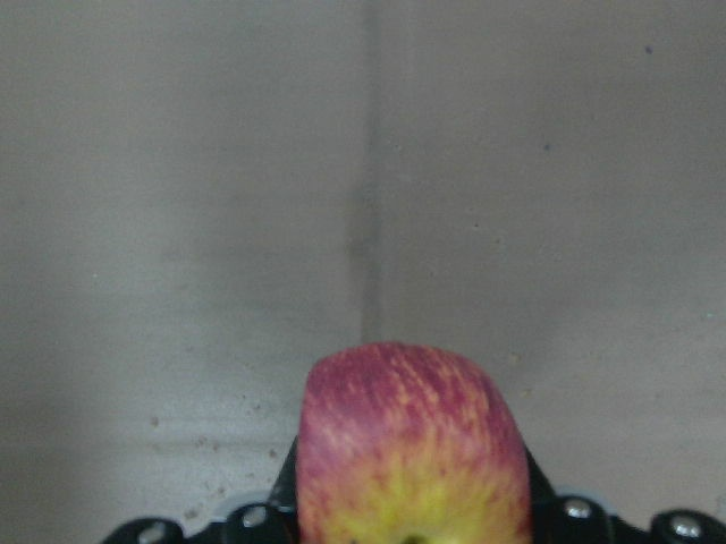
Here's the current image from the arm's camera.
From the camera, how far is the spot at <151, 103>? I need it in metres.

I'd say 0.191 metres.

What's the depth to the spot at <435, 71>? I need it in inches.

Looks like 7.4 inches.

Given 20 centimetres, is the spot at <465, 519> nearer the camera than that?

Yes.

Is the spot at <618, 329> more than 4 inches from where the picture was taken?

Yes.

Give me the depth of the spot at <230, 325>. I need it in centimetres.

19.9 centimetres.

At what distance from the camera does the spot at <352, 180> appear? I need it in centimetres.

Around 19.2 centimetres.

